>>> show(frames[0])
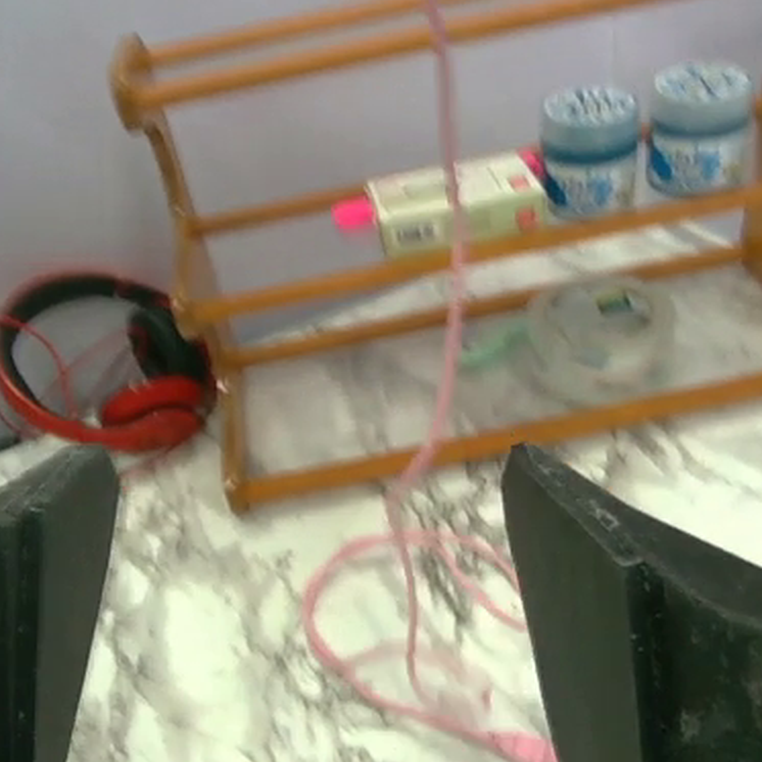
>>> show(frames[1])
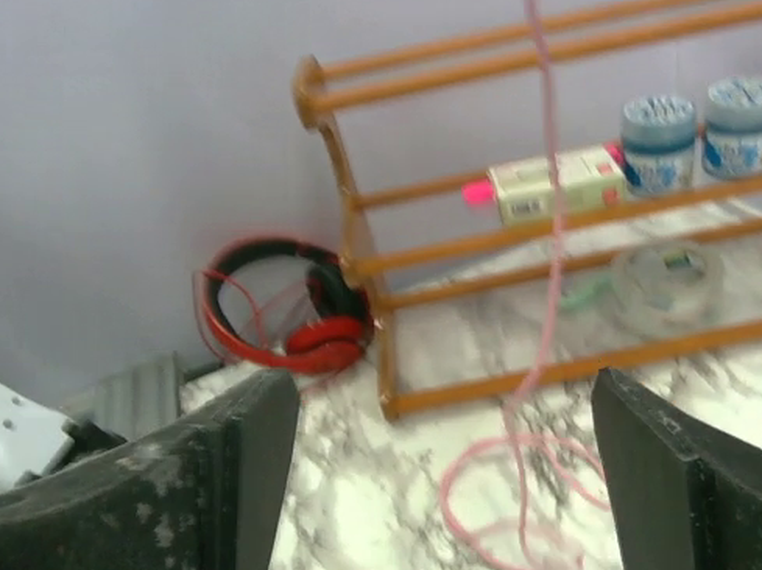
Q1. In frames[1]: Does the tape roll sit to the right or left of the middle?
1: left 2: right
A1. 2

